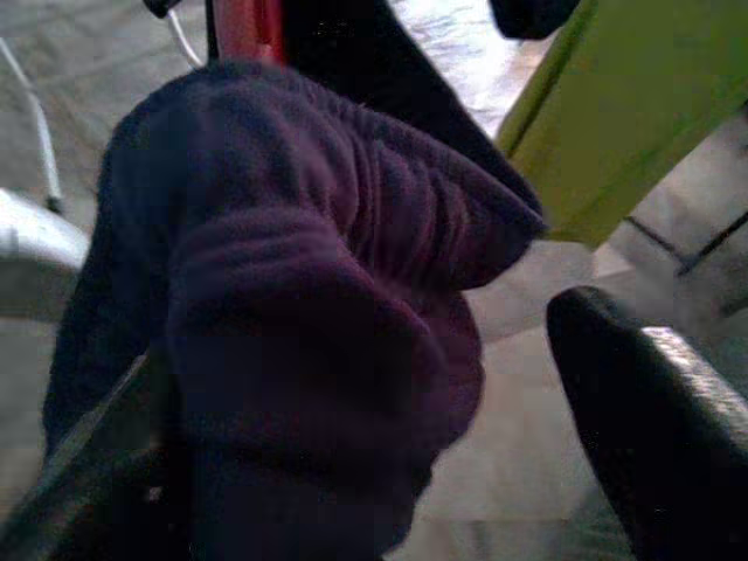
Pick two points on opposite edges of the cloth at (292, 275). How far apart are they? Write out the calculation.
True size ≈ 7.4 cm
Edges: (194, 536), (357, 105)
Size in pixels = √((357 - 194)² + (536 - 105)²) = 461 px
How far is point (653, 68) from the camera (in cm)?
53.4
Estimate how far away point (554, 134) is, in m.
0.61
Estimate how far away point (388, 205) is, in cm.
9.1
